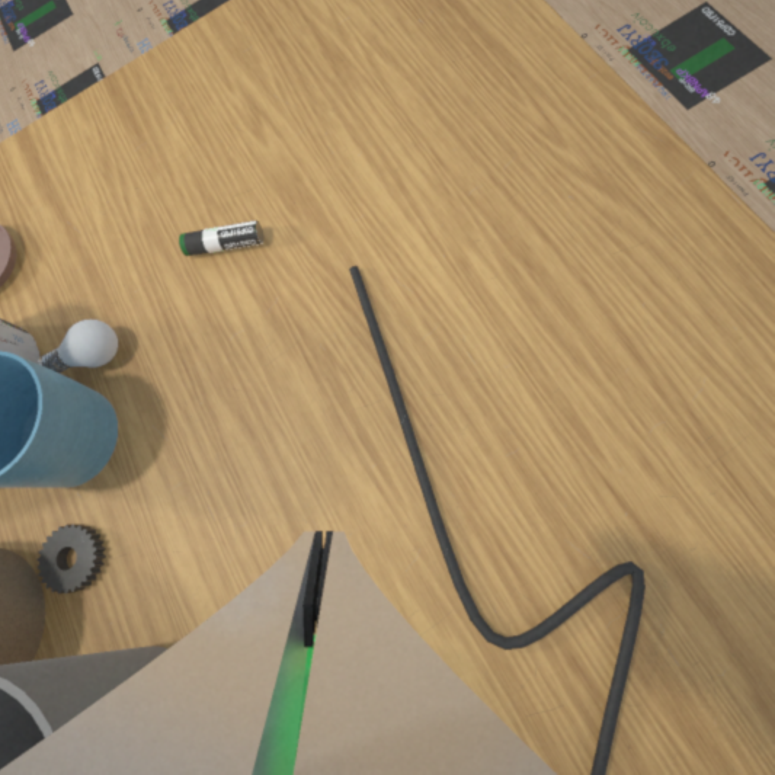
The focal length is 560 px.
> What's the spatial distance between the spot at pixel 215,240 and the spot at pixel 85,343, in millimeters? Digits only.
96
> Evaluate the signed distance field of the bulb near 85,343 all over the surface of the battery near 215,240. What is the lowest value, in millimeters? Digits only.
62
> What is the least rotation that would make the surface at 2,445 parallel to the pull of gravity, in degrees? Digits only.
4
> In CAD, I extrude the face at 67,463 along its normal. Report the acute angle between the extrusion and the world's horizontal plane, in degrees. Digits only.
3
